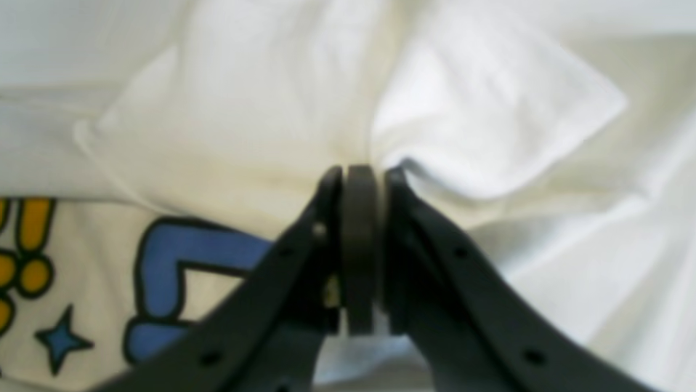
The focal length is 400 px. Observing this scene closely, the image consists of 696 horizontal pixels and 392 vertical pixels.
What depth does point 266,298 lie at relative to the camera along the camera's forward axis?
0.07 m

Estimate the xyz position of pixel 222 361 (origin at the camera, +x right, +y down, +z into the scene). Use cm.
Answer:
(-1.8, 2.5, 5.9)

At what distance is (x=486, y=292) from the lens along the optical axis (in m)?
0.07

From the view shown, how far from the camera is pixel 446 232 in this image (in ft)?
0.30

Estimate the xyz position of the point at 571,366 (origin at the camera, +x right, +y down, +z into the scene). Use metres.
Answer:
(0.032, 0.025, 0.054)

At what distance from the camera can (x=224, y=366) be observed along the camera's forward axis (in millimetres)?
58

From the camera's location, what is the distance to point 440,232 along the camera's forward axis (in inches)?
3.58

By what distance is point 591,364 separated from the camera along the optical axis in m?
0.06

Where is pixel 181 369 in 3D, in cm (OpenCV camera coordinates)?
(-2.4, 2.5, 5.8)

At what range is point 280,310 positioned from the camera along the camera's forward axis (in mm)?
71

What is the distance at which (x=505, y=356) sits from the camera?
0.185ft

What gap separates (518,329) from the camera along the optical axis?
0.202ft
